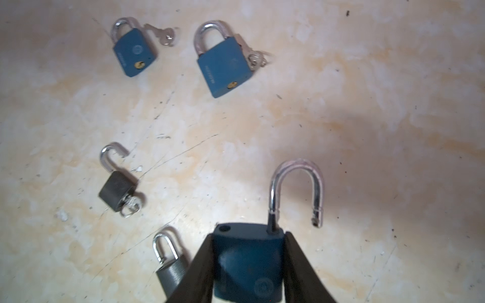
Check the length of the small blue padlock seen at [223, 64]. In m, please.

0.075 m.

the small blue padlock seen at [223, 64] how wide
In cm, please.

4.4 cm.

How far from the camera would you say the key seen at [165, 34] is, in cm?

19.2 cm.

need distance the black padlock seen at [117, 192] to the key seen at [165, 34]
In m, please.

0.172 m.

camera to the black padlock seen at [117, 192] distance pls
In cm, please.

18.1 cm.

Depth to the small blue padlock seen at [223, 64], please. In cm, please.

16.2 cm.

